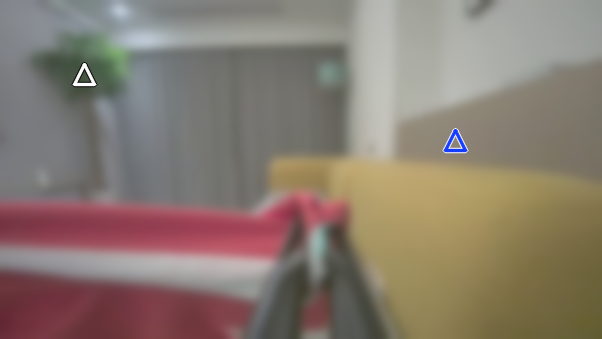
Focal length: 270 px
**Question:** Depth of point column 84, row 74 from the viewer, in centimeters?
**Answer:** about 275.7cm

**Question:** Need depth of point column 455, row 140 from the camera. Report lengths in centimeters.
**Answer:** about 95.9cm

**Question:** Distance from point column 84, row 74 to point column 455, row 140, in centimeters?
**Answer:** about 333.4cm

